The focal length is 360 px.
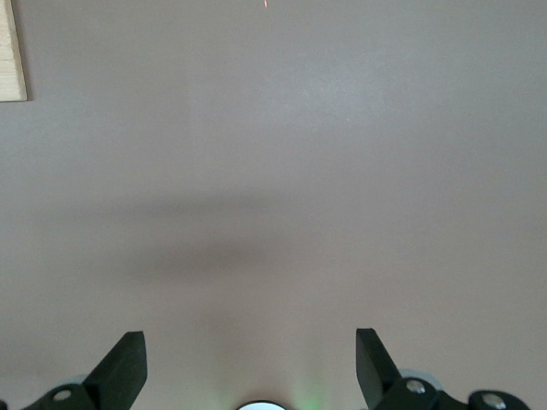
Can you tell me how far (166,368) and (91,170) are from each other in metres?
0.406

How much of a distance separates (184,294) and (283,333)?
0.672 feet

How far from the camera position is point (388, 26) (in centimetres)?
57.9

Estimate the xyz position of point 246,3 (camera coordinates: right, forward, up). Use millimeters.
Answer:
(-44, 577, 328)

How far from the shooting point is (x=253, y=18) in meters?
0.582

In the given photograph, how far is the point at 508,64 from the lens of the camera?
0.586 metres

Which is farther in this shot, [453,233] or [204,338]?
[204,338]

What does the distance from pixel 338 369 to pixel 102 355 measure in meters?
0.467

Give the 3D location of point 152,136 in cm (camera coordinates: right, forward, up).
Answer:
(-21.0, 62.0, 11.9)

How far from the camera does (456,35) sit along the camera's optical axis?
58.0 centimetres

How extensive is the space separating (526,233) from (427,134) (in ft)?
0.856

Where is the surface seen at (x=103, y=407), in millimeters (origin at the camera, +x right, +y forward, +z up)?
(-55, 115, -66)

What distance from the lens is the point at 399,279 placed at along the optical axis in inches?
26.00

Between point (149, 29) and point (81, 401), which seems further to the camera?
point (149, 29)

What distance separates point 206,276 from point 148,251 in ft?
0.384

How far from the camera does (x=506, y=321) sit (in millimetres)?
671

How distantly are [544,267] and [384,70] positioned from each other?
0.469m

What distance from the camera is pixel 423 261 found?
65.2 cm

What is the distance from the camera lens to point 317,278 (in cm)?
66.3

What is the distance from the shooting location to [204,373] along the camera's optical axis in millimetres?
704

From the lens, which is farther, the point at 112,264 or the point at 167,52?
the point at 112,264
